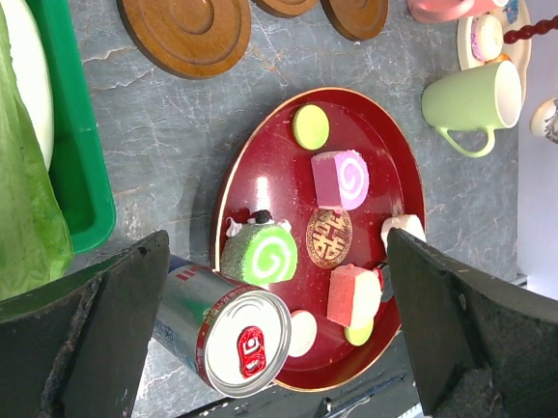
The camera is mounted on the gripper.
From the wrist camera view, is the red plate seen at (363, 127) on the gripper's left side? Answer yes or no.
no
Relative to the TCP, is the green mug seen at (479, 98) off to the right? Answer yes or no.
yes
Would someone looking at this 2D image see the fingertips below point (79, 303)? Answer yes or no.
no
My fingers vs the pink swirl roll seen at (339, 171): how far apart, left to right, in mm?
57 millimeters right
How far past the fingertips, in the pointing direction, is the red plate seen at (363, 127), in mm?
approximately 252 millimeters
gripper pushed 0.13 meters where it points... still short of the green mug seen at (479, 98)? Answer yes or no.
yes
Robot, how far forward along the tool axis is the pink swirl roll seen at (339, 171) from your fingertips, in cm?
approximately 16.3 centimeters
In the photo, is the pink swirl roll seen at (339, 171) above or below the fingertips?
above
